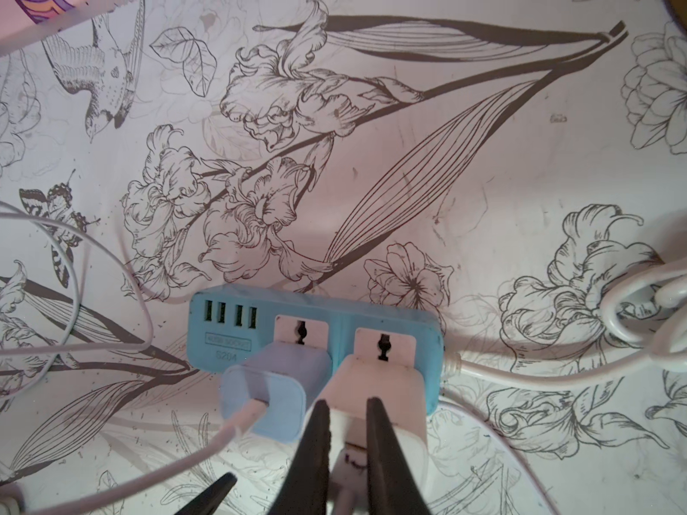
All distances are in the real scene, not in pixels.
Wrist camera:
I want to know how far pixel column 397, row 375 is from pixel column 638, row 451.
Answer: 5.8 in
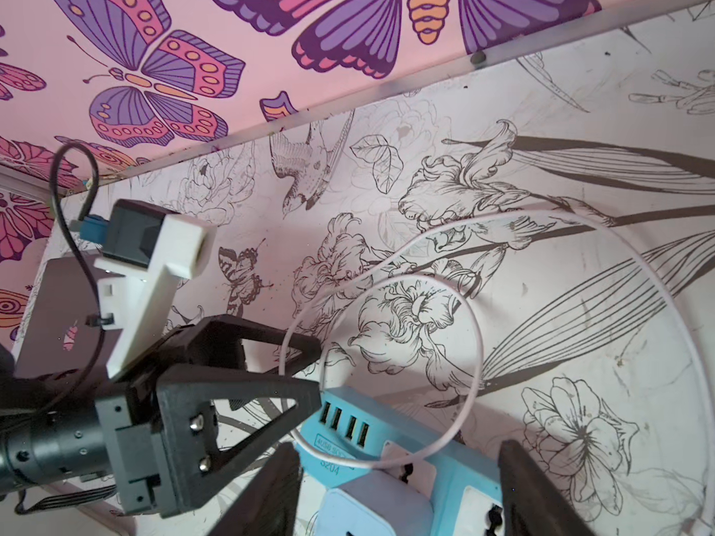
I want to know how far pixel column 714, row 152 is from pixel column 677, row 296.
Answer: 3.0 in
